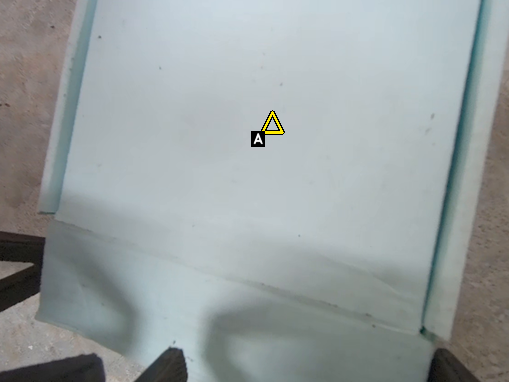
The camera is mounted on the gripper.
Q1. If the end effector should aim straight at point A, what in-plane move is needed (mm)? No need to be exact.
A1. 8 left, 60 up

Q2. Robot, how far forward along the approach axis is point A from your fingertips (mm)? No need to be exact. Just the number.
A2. 40

